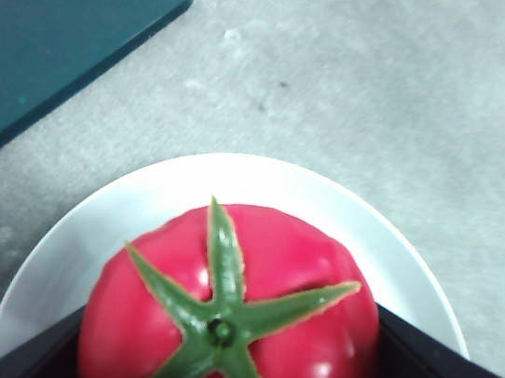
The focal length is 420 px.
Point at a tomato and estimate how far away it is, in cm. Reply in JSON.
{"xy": [315, 362], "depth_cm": 9.6}
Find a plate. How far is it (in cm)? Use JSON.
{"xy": [54, 279], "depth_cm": 16.8}
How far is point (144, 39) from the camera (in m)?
0.247
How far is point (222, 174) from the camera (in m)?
0.202
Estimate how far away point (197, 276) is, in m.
0.105
